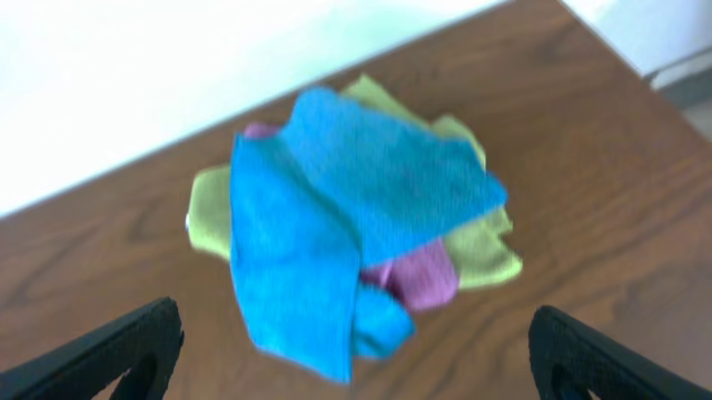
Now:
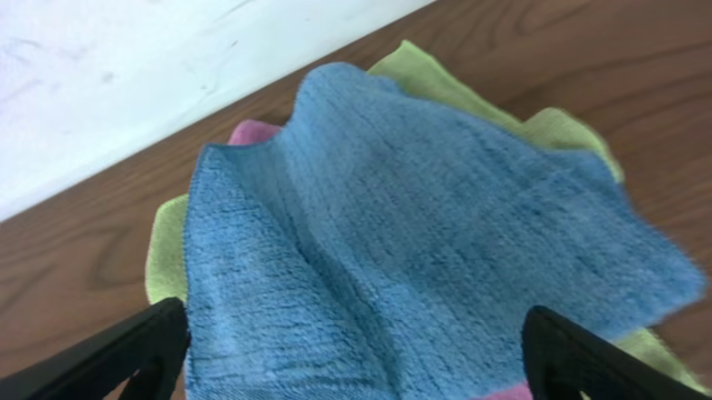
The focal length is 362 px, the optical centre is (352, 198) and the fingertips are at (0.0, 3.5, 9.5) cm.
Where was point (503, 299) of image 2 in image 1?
[414, 206]
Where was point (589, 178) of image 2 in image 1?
[460, 150]
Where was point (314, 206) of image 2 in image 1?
[309, 169]
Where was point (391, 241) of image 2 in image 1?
[355, 183]
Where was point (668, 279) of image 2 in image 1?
[490, 193]
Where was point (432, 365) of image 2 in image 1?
[379, 239]
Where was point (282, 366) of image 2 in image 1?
[298, 246]
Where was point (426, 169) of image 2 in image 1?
[375, 146]
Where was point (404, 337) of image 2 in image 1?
[364, 228]
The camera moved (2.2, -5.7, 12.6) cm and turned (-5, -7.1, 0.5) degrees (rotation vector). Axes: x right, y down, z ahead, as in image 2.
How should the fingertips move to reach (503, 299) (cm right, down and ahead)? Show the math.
Match in image 1: (414, 206)
Lens distortion: small
With the camera's turn undone = (414, 206) rotated by (5, 7.1, -0.5) degrees = (462, 173)
Parallax in y = 173 - 299 = -126 px
Pixels from centre = 173 - 198 = -25 px
Depth = (focal length * move down - pixels from centre * move ahead) / parallax = (362 * (-5.7) - (-25) * 12.6) / (-126) = (-2063.4 - (-315)) / (-126) = -1748.4 / (-126) = 13.9 cm
Right of the camera = (x - centre x) * depth / focal length = (503 - 352) * 13.9 / 362 = 5.8 cm
Down from the camera = (y - centre y) * depth / focal length = (299 - 198) * 13.9 / 362 = 3.9 cm
From the fingertips = (right, down, depth) - fingertips = (5.8, 3.9, 13.9) - (0.0, 3.5, 9.5) = (5.8, 0.4, 4.4) cm
Between the fingers? no
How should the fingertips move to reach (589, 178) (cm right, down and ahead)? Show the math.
Match in image 1: (460, 150)
Lens distortion: small
With the camera's turn undone = (460, 150) rotated by (5, 7.1, -0.5) degrees = (513, 113)
Parallax in x = 513 - 589 = -76 px
Pixels from centre = 513 - 352 = 161 px
Depth = (focal length * move right - pixels from centre * move ahead) / parallax = (362 * 2.2 - 161 * 12.6) / (-76) = (796.4 - 2028.6) / (-76) = -1232.2 / (-76) = 16.2 cm
Right of the camera = (x - centre x) * depth / focal length = (589 - 352) * 16.2 / 362 = 10.6 cm
Down from the camera = (y - centre y) * depth / focal length = (178 - 198) * 16.2 / 362 = -0.9 cm
From the fingertips = (right, down, depth) - fingertips = (10.6, -0.9, 16.2) - (0.0, 3.5, 9.5) = (10.6, -4.4, 6.7) cm
Between the fingers? no
